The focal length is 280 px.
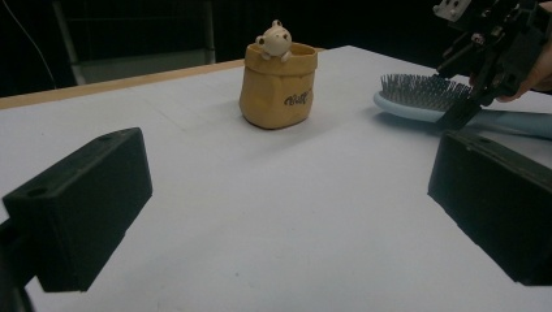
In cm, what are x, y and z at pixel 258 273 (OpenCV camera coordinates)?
(-1.0, 6.7, 15.9)

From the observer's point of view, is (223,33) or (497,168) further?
(223,33)

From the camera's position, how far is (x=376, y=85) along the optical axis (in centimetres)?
46.2

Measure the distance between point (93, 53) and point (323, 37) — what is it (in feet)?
3.986

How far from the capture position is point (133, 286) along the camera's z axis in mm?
147

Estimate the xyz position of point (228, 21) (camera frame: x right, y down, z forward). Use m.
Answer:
(-0.358, -1.030, 2.145)

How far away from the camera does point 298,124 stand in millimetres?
324

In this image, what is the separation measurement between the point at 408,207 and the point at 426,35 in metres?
1.197

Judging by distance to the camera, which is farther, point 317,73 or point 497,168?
point 317,73

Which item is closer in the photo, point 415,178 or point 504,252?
point 504,252

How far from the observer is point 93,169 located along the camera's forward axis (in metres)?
0.063

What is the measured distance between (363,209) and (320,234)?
1.74 inches

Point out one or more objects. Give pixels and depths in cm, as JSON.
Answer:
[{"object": "small tan sack-shaped pot", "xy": [277, 89], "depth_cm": 28.0}]

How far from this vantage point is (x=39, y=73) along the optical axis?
134.0 centimetres

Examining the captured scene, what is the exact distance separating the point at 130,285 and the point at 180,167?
10.8 centimetres

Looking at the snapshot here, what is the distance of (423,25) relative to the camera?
45.70 inches

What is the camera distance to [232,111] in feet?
1.120

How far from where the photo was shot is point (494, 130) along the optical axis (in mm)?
338
